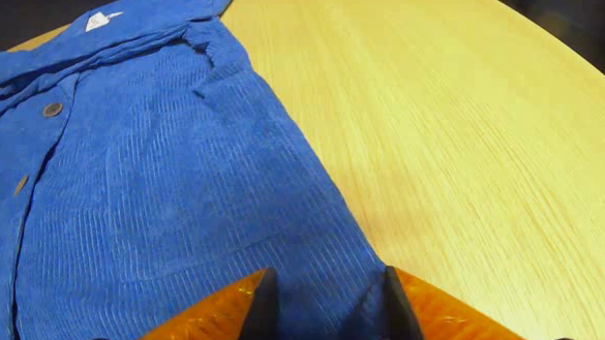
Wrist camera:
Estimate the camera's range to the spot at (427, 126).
About 0.204 meters.
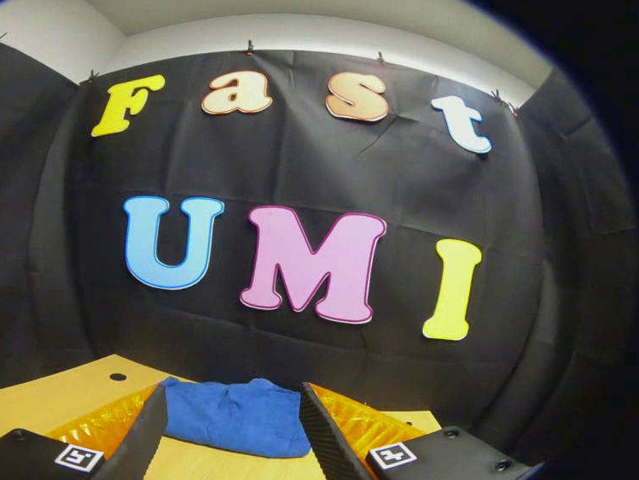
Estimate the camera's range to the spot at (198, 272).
About 0.694 meters.
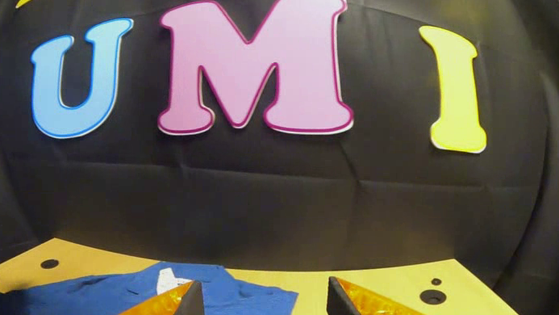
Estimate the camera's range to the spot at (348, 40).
About 0.421 meters.
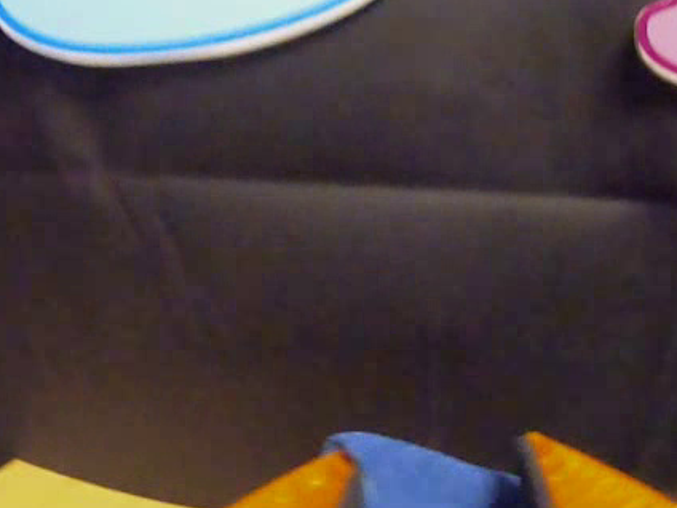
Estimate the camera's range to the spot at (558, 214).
About 0.241 meters.
